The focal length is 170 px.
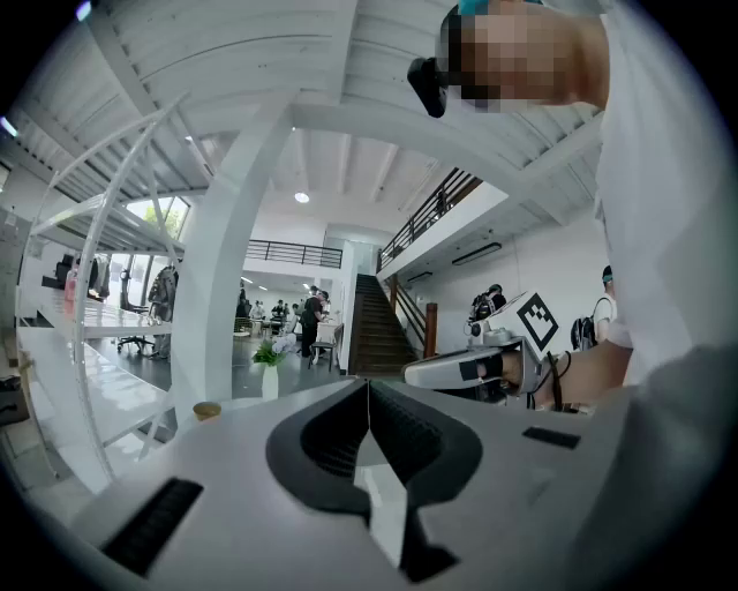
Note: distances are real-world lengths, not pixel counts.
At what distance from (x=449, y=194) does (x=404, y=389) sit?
137.62 inches

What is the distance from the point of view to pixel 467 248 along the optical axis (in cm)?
309.4

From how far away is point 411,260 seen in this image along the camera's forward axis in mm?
3829

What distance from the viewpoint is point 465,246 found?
10.090 ft

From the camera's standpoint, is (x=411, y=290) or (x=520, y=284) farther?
(x=411, y=290)

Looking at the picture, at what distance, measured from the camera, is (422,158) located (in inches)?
154.45

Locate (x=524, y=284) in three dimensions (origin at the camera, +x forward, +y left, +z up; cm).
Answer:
(219.8, -241.8, 18.2)

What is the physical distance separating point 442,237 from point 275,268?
5149mm

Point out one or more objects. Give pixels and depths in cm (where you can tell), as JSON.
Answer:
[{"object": "vase", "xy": [269, 378], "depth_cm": 67.9}, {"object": "bowl", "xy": [208, 410]}]

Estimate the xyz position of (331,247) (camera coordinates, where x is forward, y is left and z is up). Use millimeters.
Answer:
(5983, 1344, 1726)

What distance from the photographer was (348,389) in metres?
0.095

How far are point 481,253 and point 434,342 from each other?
178.5cm

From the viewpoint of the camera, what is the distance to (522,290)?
2211 mm

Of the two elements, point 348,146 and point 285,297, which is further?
point 285,297

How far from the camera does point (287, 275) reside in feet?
18.016

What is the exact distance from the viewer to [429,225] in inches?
136.87

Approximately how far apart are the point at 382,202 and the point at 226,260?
652.6 centimetres

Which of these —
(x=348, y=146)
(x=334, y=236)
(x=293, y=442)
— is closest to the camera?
(x=293, y=442)
